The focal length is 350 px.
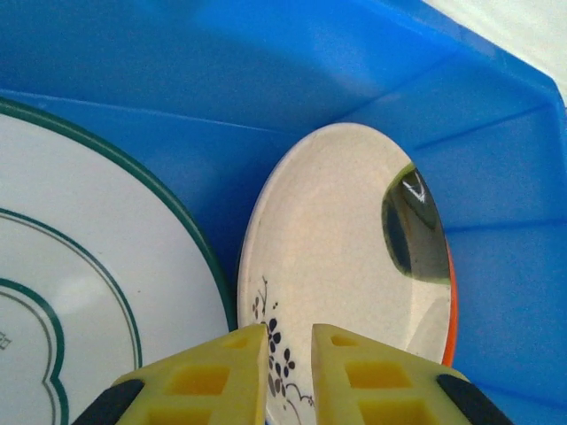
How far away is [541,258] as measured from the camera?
18.4cm

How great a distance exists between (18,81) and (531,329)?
10.08 inches

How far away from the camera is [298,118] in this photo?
0.546 ft

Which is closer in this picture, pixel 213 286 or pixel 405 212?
pixel 213 286

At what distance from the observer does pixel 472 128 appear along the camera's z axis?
0.674 feet

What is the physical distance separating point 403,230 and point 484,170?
0.061m

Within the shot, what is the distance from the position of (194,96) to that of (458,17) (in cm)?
24.5

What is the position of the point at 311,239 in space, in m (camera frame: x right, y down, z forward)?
(0.012, 0.012, 0.155)

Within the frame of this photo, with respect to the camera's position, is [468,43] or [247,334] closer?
[247,334]

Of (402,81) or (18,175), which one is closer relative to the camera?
(18,175)

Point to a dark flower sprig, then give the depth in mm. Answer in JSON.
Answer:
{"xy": [275, 337], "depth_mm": 144}

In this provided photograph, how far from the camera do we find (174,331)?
0.131m

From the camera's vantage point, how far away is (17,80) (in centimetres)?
11.2

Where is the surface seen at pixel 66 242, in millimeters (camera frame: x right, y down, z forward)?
(-73, 10, 116)

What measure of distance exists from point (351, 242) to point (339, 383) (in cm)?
11.5

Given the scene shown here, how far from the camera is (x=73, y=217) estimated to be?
11.6 cm

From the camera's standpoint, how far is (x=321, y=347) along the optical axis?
0.250ft

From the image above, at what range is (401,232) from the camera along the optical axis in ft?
0.658
